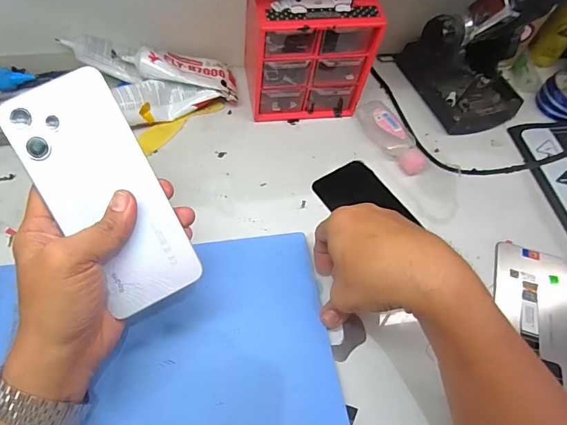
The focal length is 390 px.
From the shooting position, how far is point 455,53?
472 mm

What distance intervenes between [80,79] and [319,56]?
0.815ft

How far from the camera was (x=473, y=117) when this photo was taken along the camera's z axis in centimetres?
48.7

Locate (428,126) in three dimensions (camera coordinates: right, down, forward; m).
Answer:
(0.173, -0.102, 0.508)

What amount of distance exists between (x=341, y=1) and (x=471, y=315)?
32.3 cm

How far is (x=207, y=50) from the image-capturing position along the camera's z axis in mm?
539

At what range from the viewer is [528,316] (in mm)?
379

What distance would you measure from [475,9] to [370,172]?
19.3 cm

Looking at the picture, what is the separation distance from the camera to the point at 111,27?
0.509 metres

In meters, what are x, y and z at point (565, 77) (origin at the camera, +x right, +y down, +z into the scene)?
(0.356, -0.168, 0.556)

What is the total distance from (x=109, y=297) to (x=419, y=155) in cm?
35.4

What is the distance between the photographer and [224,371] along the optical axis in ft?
1.044

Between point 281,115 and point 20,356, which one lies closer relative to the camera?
point 20,356

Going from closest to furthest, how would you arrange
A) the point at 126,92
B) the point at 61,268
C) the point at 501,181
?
1. the point at 61,268
2. the point at 126,92
3. the point at 501,181

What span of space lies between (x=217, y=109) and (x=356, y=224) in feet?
0.863

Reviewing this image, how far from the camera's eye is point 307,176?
17.55 inches

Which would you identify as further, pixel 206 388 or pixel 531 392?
pixel 206 388

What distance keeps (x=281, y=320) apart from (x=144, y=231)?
0.149 meters

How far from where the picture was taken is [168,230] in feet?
0.922

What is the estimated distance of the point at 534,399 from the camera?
0.250 metres

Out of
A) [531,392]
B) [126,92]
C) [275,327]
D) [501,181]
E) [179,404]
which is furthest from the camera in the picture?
[501,181]

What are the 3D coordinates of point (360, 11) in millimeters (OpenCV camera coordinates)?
(72, -192, 408)

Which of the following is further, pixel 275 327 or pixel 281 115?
pixel 281 115
